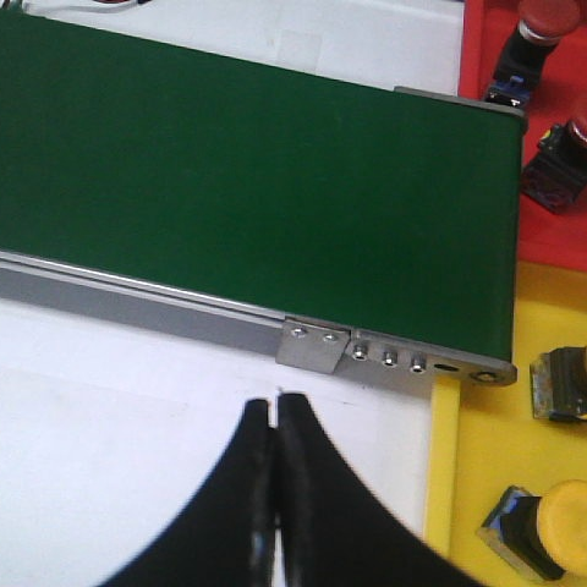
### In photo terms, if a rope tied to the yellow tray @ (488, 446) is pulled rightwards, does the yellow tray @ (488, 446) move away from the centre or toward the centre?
away from the centre

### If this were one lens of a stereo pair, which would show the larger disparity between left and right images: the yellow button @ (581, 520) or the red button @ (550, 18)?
the yellow button

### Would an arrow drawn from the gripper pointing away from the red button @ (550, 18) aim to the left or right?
left

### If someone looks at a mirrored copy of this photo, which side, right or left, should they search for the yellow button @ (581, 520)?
left

